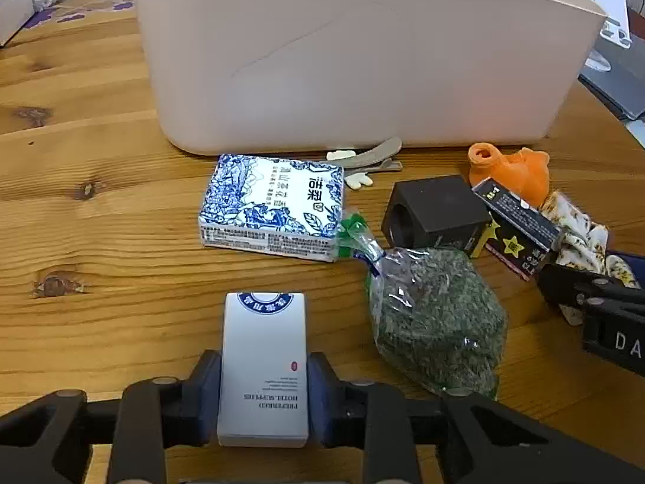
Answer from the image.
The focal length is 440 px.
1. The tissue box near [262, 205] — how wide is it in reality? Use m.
0.063 meters
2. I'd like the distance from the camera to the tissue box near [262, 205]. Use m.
0.200 meters
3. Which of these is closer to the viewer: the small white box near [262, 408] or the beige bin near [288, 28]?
the small white box
